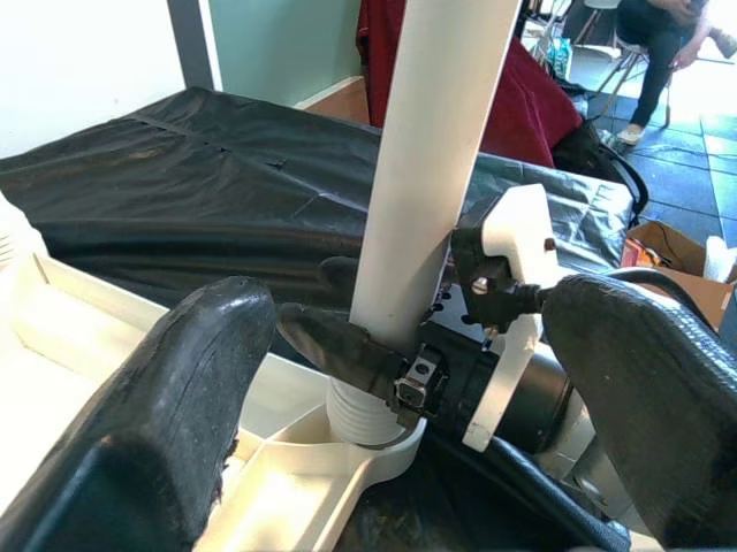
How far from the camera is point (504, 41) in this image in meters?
0.17

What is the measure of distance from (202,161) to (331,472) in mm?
509

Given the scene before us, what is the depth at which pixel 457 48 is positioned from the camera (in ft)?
0.52

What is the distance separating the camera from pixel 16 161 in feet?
1.97

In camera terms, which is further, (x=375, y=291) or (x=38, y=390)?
(x=38, y=390)

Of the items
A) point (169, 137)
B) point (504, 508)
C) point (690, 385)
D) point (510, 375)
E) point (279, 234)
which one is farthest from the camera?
point (169, 137)

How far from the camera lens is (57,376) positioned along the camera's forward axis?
30.8 cm

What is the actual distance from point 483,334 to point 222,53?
0.90 metres

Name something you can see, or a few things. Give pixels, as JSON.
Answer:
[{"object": "person", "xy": [667, 33]}]

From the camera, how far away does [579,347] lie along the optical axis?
9.0 centimetres

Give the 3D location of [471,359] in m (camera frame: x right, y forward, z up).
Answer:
(0.042, 0.200, -0.036)

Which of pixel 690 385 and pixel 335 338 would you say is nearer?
pixel 690 385

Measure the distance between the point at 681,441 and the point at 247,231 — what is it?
1.486 ft

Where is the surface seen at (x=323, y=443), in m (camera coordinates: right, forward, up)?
(-0.030, 0.275, -0.100)

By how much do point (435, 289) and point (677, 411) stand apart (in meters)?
0.16

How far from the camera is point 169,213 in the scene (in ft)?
1.74

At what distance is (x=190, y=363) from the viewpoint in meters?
0.07

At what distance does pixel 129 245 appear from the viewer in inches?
17.90
